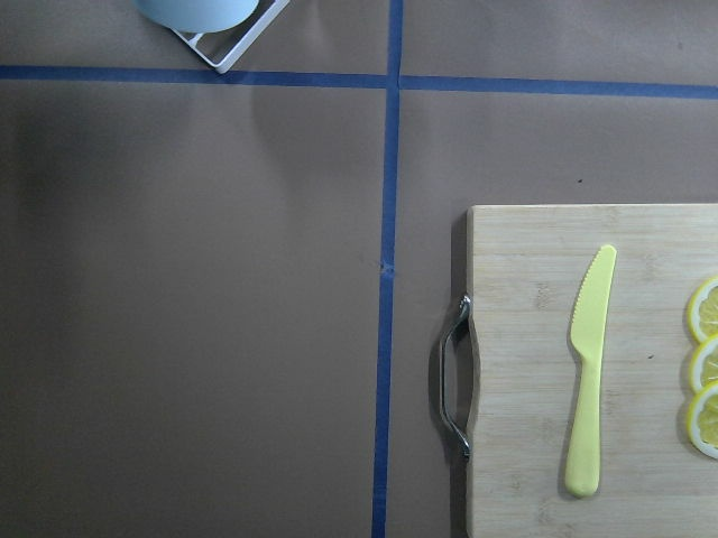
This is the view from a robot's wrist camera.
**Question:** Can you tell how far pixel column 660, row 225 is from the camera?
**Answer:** 0.360 meters

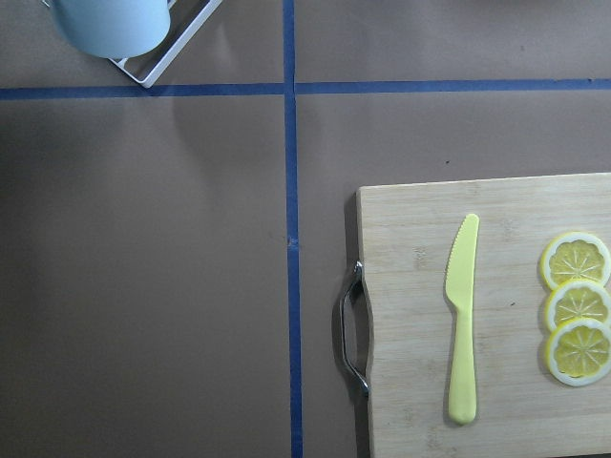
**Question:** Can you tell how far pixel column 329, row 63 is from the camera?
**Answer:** 0.384 meters

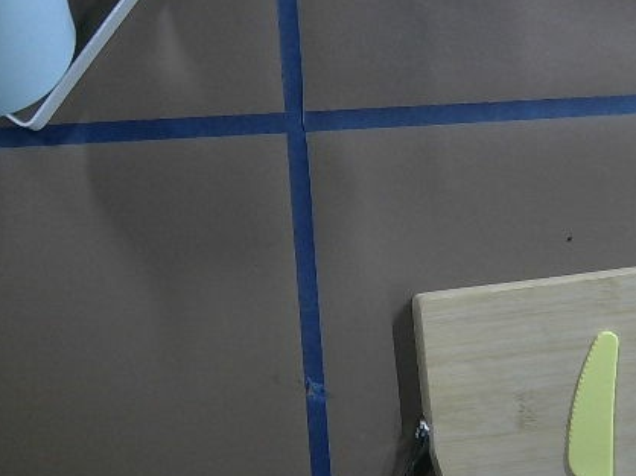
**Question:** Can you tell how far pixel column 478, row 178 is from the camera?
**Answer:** 0.357 meters

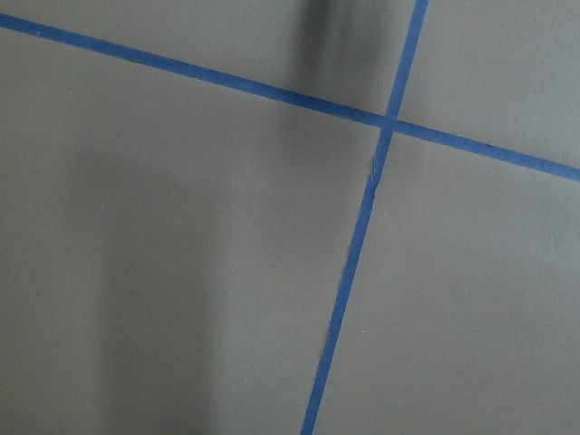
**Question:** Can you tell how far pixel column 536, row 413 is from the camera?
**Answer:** 0.382 meters

